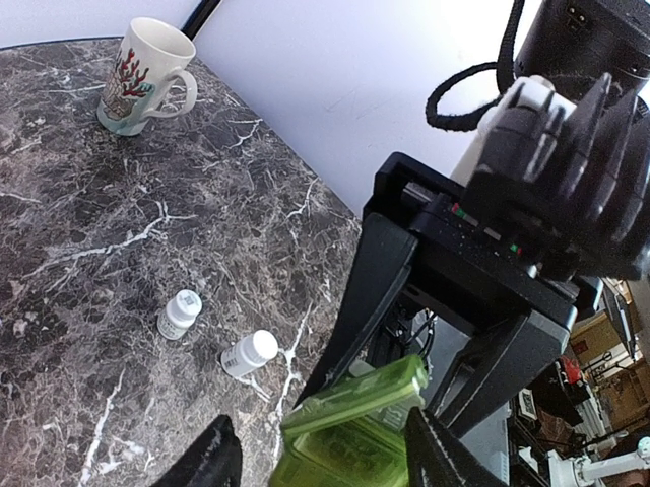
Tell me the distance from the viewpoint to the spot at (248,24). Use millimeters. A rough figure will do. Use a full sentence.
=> The spot at (248,24) has a depth from the camera of 689 mm.
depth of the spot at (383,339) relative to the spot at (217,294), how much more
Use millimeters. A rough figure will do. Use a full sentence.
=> Subtracting the depth of the spot at (217,294) from that of the spot at (383,339) gives 169 mm.
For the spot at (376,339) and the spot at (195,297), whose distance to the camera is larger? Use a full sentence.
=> Looking at the spot at (376,339) and the spot at (195,297), the one further back is the spot at (376,339).
